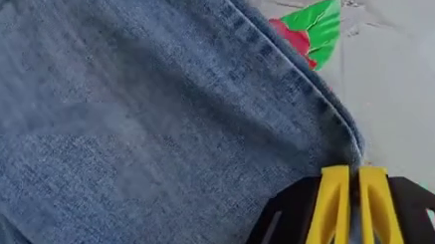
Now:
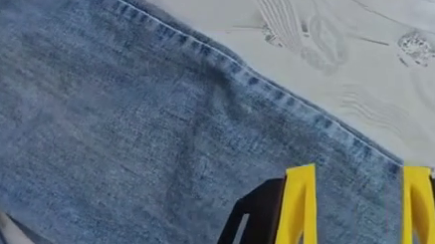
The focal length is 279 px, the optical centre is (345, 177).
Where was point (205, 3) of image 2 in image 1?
[400, 4]
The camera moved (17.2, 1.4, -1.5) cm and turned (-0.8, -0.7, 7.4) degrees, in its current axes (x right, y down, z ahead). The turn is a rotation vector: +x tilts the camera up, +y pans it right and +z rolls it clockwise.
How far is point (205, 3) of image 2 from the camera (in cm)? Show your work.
Same point in image 1: (400, 4)
Lens distortion: too large to triangulate
Depth by eye ≈ 23.1 cm
